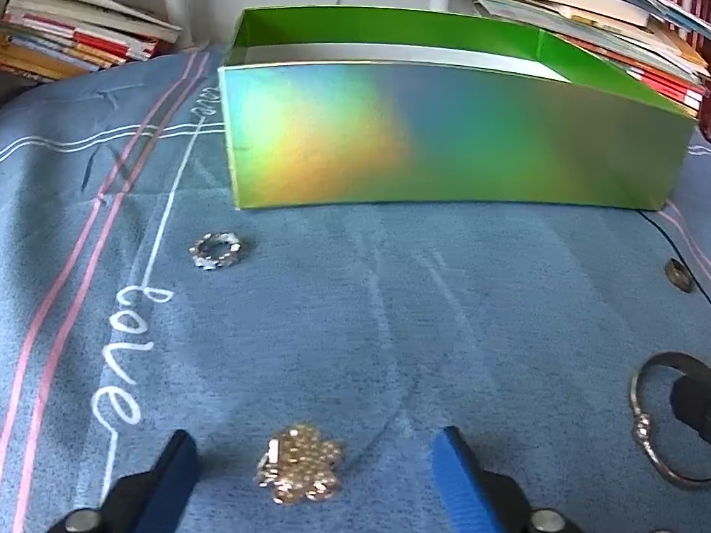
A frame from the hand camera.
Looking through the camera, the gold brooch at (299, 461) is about 0.120m away.
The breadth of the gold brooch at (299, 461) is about 0.021m.
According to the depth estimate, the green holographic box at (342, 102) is 0.166m from the camera.
